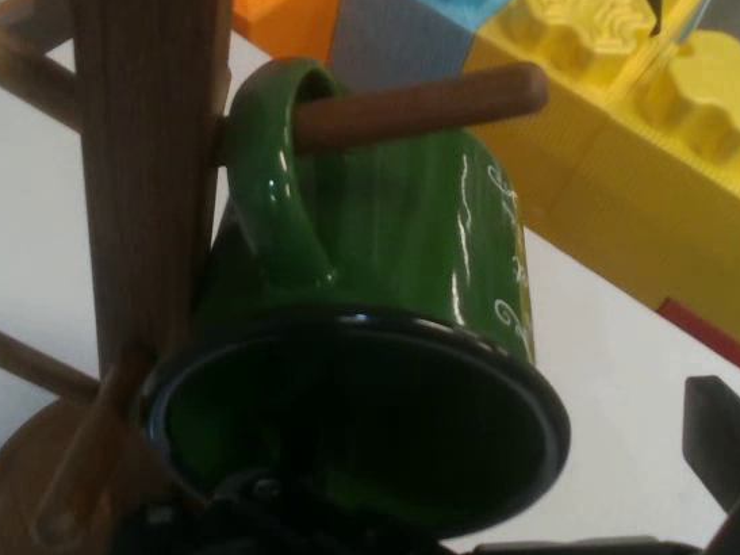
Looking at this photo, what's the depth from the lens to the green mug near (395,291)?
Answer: approx. 6.3 inches
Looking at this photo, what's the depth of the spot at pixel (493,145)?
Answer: approx. 36.0 inches
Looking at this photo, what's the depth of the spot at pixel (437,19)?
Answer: approx. 34.7 inches
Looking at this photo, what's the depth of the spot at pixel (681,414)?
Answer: approx. 18.9 inches
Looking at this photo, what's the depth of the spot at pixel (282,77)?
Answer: approx. 6.3 inches
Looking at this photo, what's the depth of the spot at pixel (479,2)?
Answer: approx. 34.8 inches
